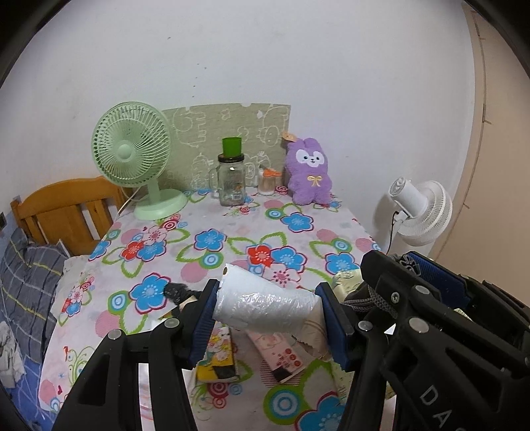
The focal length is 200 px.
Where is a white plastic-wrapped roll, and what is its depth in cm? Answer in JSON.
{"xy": [265, 306], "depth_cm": 9.6}
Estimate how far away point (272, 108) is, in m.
0.548
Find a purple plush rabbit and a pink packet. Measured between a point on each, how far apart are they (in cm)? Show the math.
Purple plush rabbit: pixel (309, 172), depth: about 55.9 cm
Pink packet: pixel (282, 356), depth: about 22.8 cm
Difference in the image plane: about 34.5 cm
Depth difference = 55.9 - 22.8 = 33.1 cm
Total distance = sqrt(difference in the image plane^2 + depth difference^2) = sqrt(34.5^2 + 33.1^2) = 47.8 cm
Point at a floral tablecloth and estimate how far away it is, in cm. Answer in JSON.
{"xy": [231, 232], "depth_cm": 46.3}
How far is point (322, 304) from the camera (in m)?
0.100
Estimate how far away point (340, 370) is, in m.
0.183
